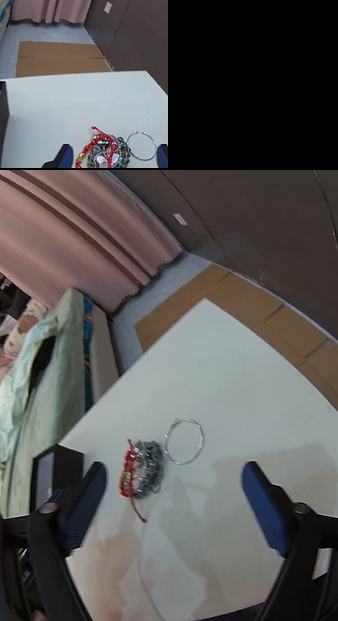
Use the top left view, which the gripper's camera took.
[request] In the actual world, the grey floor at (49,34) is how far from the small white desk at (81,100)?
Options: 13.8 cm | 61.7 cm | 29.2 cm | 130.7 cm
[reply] 130.7 cm
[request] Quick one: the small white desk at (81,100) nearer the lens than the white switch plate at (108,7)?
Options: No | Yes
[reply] Yes
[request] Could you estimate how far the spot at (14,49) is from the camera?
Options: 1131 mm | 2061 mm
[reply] 1131 mm
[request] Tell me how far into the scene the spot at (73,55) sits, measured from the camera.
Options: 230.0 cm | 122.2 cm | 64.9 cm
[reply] 122.2 cm
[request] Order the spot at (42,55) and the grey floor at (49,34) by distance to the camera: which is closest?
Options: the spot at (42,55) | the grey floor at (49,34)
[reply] the spot at (42,55)
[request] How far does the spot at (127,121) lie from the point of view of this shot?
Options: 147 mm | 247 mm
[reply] 247 mm
